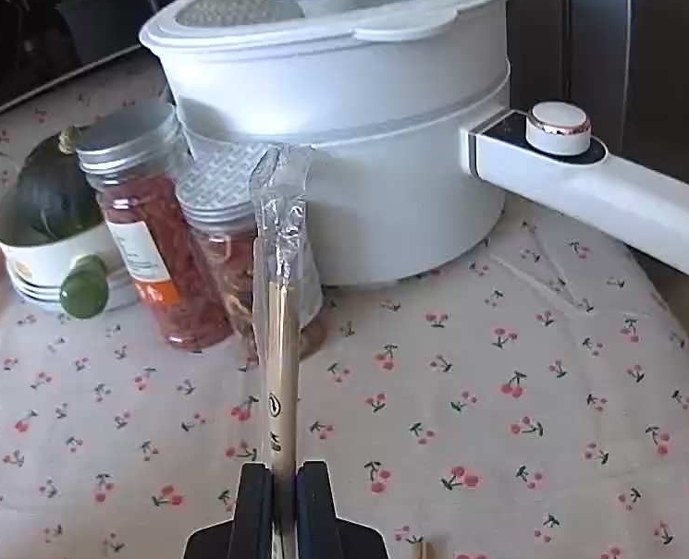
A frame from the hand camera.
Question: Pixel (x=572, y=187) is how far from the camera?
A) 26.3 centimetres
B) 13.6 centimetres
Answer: A

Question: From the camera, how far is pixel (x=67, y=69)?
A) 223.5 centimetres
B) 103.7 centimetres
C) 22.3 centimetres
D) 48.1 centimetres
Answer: D

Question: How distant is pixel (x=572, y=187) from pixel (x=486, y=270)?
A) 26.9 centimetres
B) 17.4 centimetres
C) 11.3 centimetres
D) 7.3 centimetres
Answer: C

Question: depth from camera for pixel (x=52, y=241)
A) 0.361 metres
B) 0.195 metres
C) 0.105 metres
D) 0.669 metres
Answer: A

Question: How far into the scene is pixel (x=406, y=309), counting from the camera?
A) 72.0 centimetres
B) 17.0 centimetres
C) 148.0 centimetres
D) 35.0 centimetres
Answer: D

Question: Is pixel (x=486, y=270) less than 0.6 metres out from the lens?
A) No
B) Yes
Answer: B

